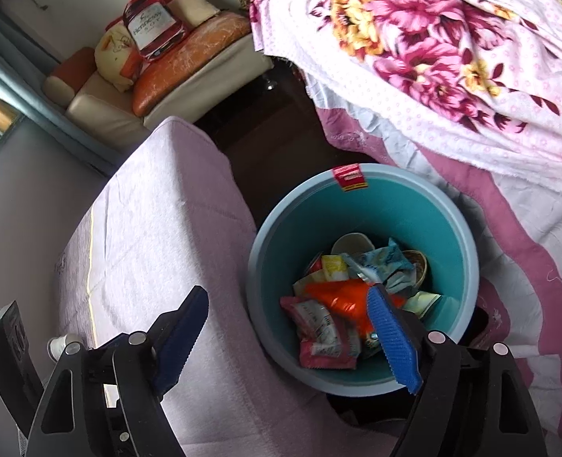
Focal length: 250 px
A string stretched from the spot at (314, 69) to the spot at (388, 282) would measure 368 mm.
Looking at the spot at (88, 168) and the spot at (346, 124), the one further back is the spot at (88, 168).
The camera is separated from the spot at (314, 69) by 361 mm.
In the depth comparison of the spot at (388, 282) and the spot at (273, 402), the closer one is the spot at (273, 402).
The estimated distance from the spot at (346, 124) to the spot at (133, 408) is 570 mm.
